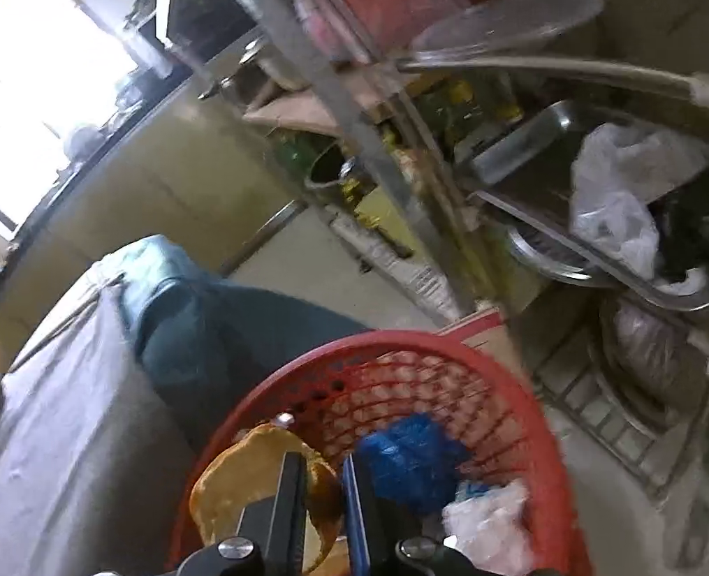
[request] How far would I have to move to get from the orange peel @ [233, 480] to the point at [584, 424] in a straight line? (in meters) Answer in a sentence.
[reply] Between the orange peel @ [233, 480] and the point at [584, 424], the distance is 0.650 m.
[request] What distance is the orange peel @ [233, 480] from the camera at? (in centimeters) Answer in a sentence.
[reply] Seen from the camera, the orange peel @ [233, 480] lies at a depth of 11.2 cm.
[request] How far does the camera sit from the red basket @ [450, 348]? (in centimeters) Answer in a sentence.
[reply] The red basket @ [450, 348] is at a depth of 22.8 cm.
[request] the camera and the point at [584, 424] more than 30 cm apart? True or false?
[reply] True
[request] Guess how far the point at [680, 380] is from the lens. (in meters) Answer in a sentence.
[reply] The z-distance from the camera to the point at [680, 380] is 0.374 m.
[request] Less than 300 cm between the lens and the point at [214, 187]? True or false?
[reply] True
